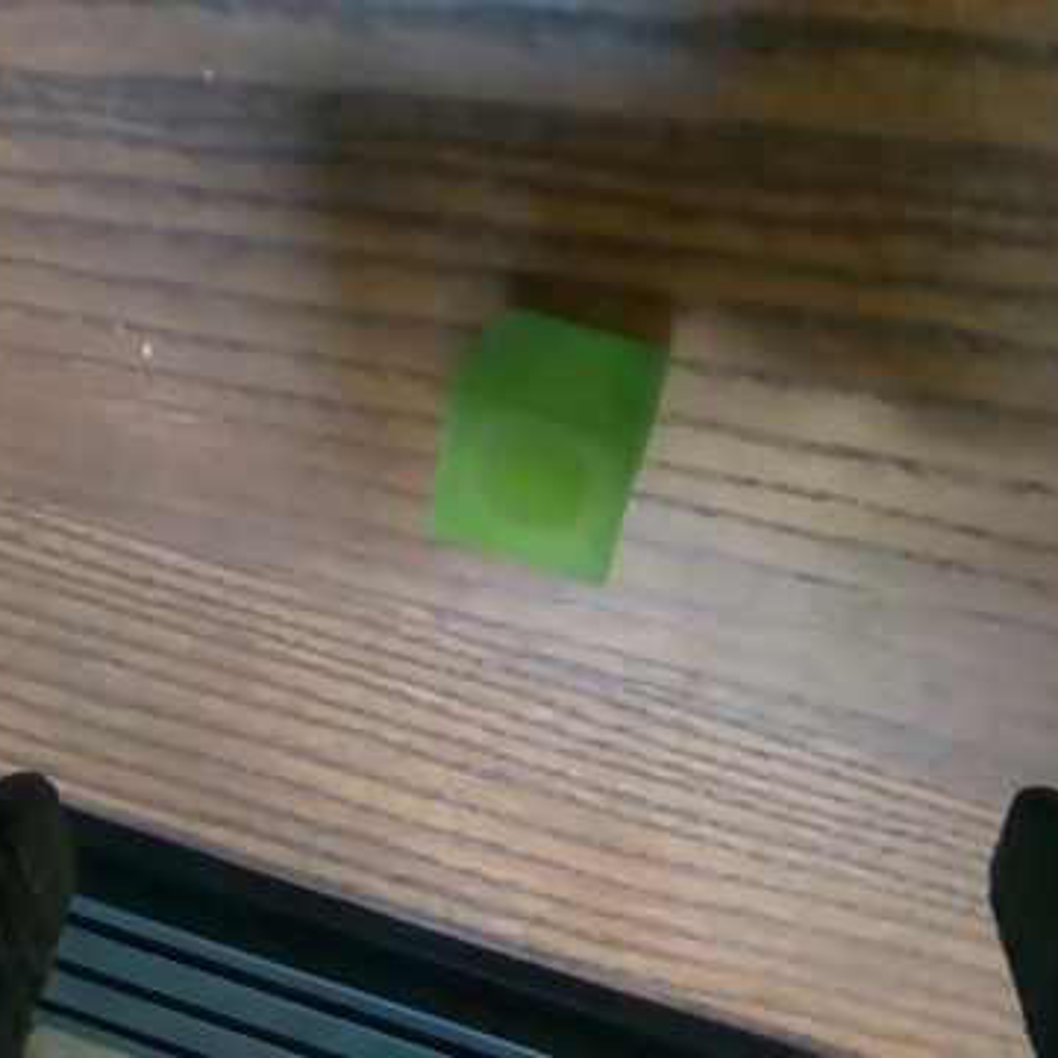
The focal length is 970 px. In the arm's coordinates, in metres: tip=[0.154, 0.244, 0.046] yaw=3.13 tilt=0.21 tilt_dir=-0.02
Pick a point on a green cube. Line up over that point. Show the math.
Green cube: pixel (545, 445)
Spot straight below the gripper: (619, 539)
Gap right in the picture ≈ -0.007 m
Gap up in the picture ≈ 0.026 m
Picture right, in the arm's axes = (cos(yaw), sin(yaw)) = (cos(3.13), sin(3.13)) = (-1.000, 0.012)
Picture up, in the arm's axes = (-sin(yaw), cos(yaw)) = (-0.012, -1.000)
Move = gap right × picture right + gap up × picture up = -0.007 × (-1.000, 0.012) + 0.026 × (-0.012, -1.000) = (0.007, -0.026) m
Goal = tip + move = (0.154, 0.244) + (0.007, -0.026) = (0.161, 0.218) m
Length of the move = √(0.007² + (-0.026)²) = 0.027 m
Lined up before moving (within 0.02 m)? 0.027 ≥ 0.02, so no
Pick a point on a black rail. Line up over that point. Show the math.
Black rail: pixel (177, 971)
Spot straight below the gripper: (619, 539)
Gap right in the picture ≈ -0.097 m
Gap up in the picture ≈ -0.127 m
Picture right, in the arm's axes = (cos(yaw), sin(yaw)) = (cos(3.13), sin(3.13)) = (-1.000, 0.012)
Picture up, in the arm's axes = (-sin(yaw), cos(yaw)) = (-0.012, -1.000)
Move = gap right × picture right + gap up × picture up = -0.097 × (-1.000, 0.012) + (-0.127) × (-0.012, -1.000) = (0.099, 0.126) m
Goal = tip + move = (0.154, 0.244) + (0.099, 0.126) = (0.253, 0.370) m
Length of the move = √(0.099² + 0.126²) = 0.160 m
Lined up before moving (within 0.02 m)? 0.160 ≥ 0.02, so no
